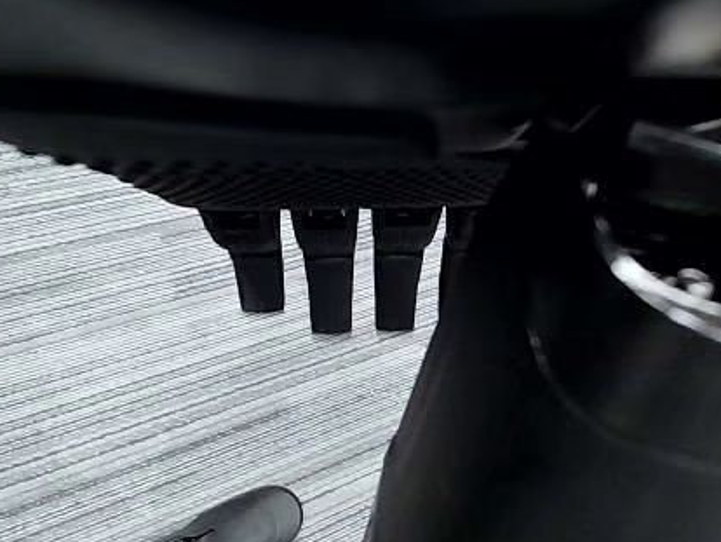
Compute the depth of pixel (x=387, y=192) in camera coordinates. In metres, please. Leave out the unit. 0.088
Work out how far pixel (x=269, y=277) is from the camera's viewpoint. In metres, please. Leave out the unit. 0.174
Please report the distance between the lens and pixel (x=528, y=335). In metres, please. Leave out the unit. 0.061
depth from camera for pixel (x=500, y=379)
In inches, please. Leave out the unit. 2.5
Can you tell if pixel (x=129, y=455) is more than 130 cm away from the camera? no
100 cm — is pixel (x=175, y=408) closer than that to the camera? yes
